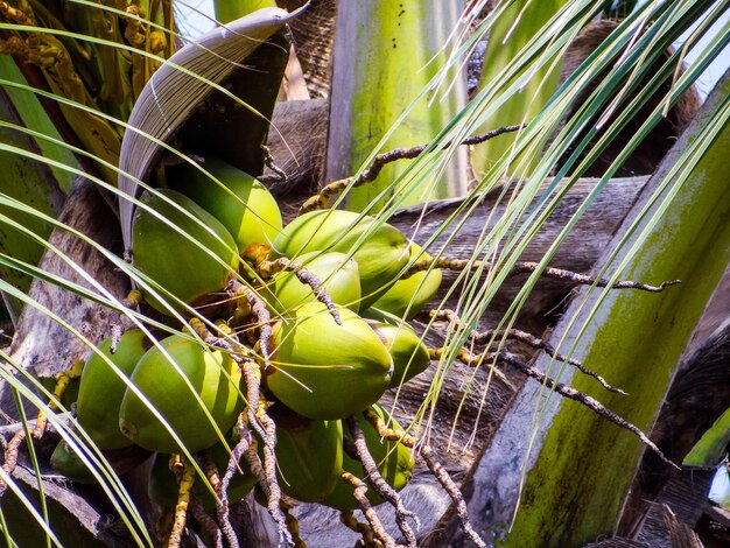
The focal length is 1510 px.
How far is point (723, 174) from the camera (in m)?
2.607
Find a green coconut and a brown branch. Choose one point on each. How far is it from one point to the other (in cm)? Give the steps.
Green coconut: pixel (345, 240), depth ≈ 237.2 cm
Brown branch: pixel (386, 160), depth ≈ 234.3 cm
Difference across the image ≈ 13.9 cm
Depth difference = 237.2 - 234.3 = 2.9 cm
Straight-line distance = √(difference across the image² + depth difference²) = √(13.9² + 2.9²) = 14.2 cm
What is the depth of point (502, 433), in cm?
264.0
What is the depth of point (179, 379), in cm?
214.8
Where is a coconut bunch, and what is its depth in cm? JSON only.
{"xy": [257, 346], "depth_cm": 222.5}
